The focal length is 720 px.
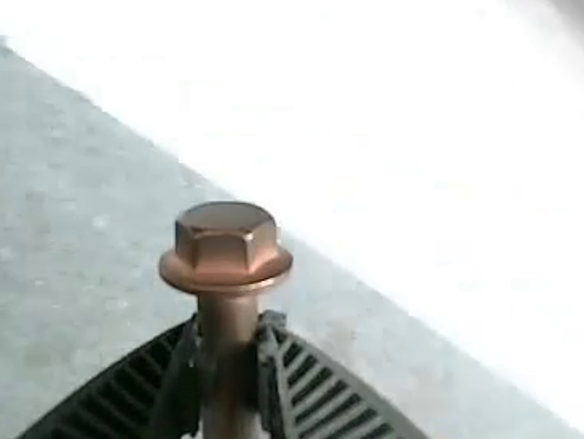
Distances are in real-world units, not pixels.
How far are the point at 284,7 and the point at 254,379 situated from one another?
1.120ft

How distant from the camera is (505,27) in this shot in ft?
1.475

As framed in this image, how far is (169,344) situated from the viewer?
0.418 ft

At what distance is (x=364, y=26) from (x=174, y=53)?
0.115 meters

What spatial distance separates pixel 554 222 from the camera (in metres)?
0.543

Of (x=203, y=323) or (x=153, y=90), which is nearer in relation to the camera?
(x=203, y=323)

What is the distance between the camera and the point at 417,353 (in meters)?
0.526

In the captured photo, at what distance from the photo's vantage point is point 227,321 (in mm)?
120

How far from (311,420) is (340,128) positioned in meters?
0.388

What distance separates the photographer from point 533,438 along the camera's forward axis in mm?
565

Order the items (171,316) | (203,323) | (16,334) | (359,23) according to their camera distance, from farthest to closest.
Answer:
(359,23)
(171,316)
(16,334)
(203,323)

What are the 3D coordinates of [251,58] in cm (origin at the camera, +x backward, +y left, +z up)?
(-44.4, 2.5, 9.9)

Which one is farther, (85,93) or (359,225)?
(359,225)

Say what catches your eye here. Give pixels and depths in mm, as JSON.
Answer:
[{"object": "copper bolt", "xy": [228, 273], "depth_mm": 118}]

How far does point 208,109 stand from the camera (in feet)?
1.513

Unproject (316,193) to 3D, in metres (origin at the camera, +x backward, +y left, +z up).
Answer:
(-0.508, -0.017, 0.018)

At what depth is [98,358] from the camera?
303 millimetres

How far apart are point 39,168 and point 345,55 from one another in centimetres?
19.8
